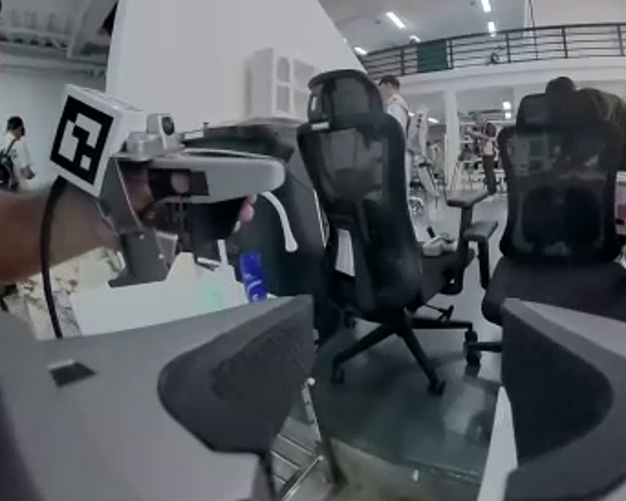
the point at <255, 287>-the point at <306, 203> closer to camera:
point at <255, 287>
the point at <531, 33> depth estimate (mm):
3278
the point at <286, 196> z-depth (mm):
1158
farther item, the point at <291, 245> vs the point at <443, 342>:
point at <443, 342>
